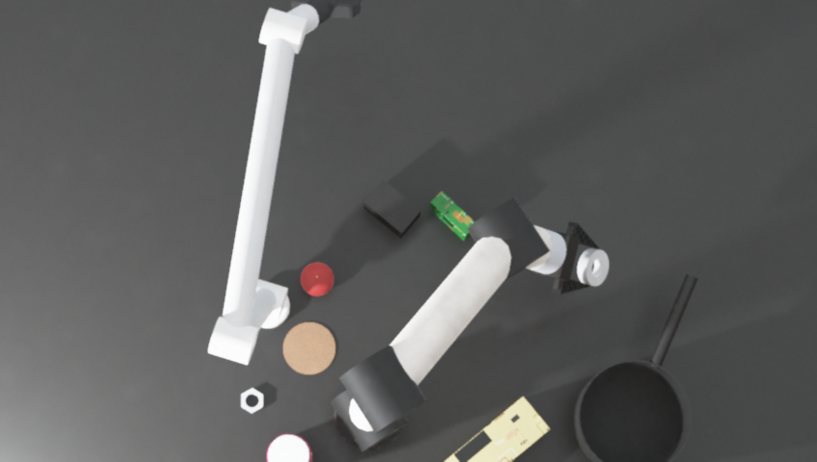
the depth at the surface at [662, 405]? 384 centimetres
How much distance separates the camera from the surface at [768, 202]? 390 centimetres
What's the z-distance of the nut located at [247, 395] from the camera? 381 centimetres
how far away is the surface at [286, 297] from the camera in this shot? 382 centimetres
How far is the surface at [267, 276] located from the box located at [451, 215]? 35 centimetres
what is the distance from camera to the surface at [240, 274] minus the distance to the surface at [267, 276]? -54 centimetres
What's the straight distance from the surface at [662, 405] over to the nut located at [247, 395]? 75 centimetres
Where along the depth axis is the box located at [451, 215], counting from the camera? 382 centimetres
